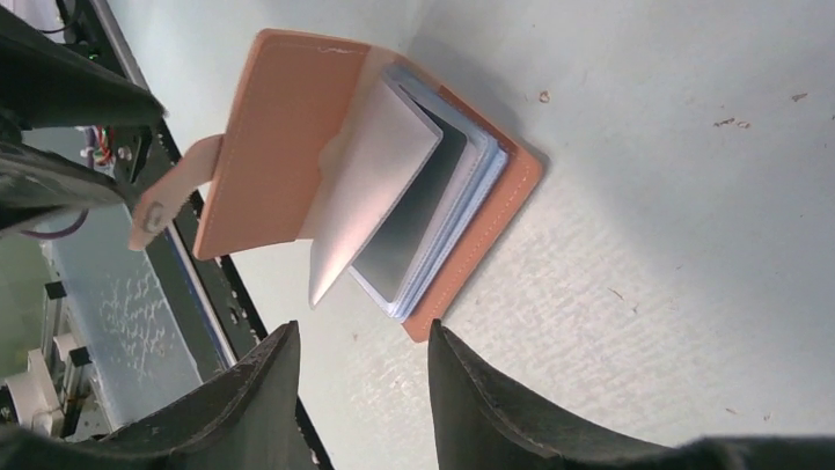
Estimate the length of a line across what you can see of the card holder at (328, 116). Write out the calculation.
Actual span ≈ 11.4 cm
Opposite edges: (229, 124), (459, 289)
Span in the image = √((459 - 229)² + (289 - 124)²) = 283 px
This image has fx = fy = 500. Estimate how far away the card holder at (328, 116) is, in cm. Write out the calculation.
Distance from the camera = focal length × actual span / span in the image = 500 × 11.4 / 283 = 20.1 cm
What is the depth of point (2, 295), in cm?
167.4
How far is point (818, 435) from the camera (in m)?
0.140
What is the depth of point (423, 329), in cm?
23.7
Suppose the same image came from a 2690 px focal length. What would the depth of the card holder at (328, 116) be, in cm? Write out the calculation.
Distance from the camera = focal length × actual span / span in the image = 2690 × 11.4 / 283 = 108.4 cm
